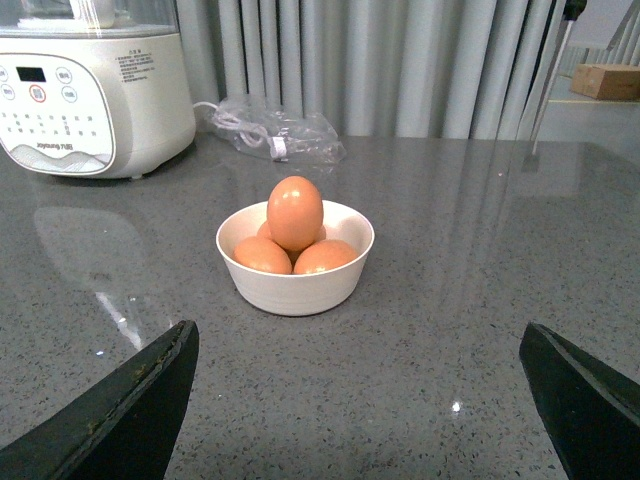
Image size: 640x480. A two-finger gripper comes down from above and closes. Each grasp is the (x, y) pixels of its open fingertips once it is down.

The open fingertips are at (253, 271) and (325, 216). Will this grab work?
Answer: Yes

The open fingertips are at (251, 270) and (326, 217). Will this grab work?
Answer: Yes

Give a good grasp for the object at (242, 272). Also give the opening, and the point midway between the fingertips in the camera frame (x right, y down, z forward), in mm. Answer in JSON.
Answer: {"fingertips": [[219, 211], [330, 215]], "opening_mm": 90, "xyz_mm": [-37, -25, 320]}

